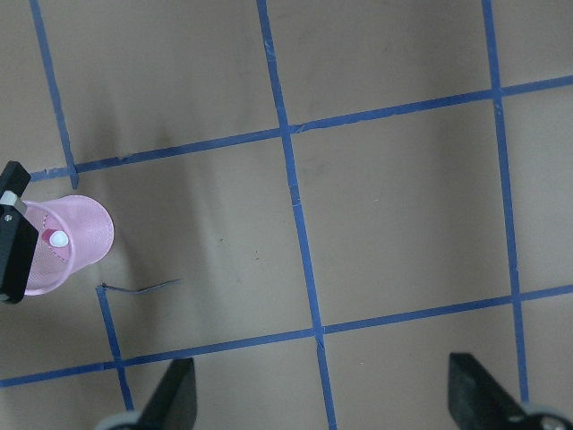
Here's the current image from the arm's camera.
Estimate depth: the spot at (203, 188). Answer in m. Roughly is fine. Approximately 0.47 meters.
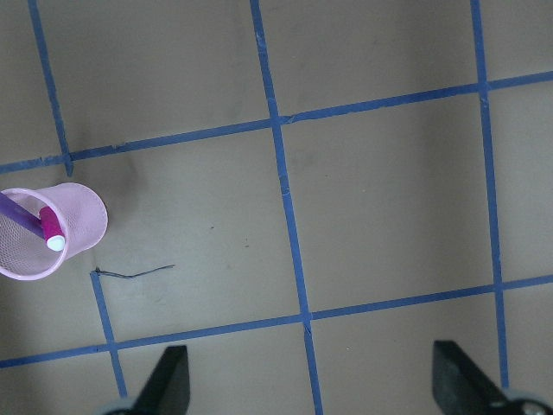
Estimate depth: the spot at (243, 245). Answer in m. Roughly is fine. Approximately 0.48 meters.
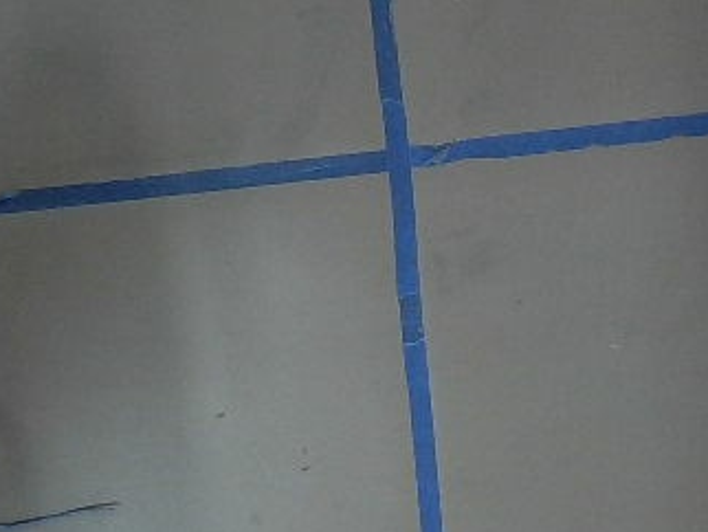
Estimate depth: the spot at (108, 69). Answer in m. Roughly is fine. Approximately 0.46 meters.
